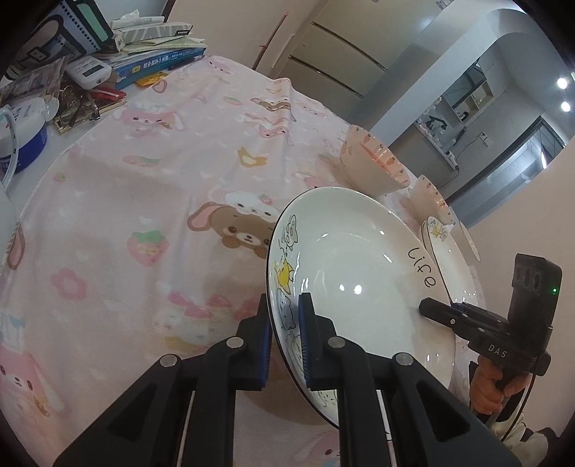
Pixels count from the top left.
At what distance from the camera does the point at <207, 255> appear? approx. 0.142m
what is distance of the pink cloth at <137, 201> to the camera approx. 0.132m
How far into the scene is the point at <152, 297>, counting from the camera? approx. 0.111m
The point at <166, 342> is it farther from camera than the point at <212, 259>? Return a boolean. false
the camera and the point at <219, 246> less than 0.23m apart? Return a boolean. true
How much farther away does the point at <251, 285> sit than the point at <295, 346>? approx. 0.045m
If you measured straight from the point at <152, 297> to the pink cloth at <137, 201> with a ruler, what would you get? approx. 0.073m
